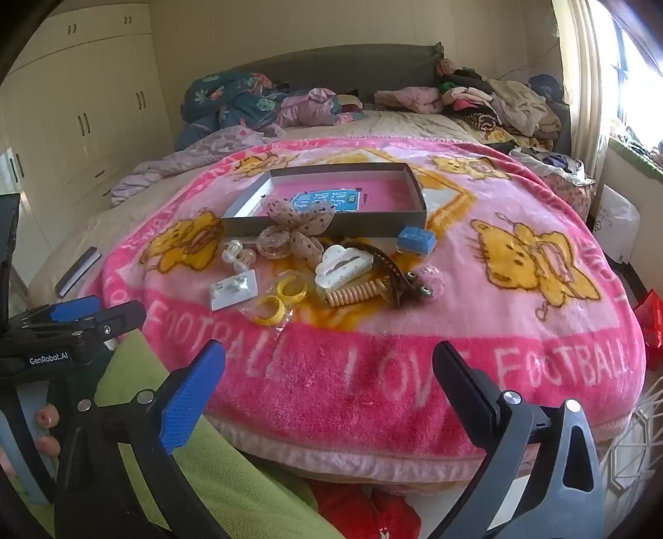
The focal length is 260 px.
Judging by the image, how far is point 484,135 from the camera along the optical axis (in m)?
1.23

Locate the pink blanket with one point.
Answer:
(456, 315)

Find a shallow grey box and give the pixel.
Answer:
(327,226)

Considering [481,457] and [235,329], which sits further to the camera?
[235,329]

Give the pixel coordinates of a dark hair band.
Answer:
(392, 270)

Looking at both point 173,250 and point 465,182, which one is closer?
point 173,250

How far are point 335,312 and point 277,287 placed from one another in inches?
2.92

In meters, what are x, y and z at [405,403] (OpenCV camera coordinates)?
(0.065, 0.112, 0.191)

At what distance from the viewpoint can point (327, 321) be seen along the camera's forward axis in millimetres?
265

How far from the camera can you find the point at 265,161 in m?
0.71

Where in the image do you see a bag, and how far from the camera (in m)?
(282, 301), 0.282 m

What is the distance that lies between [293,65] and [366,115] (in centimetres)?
102.0

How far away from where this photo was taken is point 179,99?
6.609 ft

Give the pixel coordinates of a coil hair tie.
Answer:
[356, 294]

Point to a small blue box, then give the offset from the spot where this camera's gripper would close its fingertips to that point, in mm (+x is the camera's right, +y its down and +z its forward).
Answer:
(417, 241), offset (104, -74, 164)

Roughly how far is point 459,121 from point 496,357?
5.479 feet

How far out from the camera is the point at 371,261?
0.968ft

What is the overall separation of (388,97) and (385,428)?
1.91 meters

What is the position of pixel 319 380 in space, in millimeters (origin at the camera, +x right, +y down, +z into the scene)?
(-9, 99, 219)

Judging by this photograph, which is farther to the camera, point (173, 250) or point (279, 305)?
point (173, 250)

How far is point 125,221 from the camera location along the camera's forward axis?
63.0cm

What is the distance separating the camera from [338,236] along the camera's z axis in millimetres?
356

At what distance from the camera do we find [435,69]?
1425mm
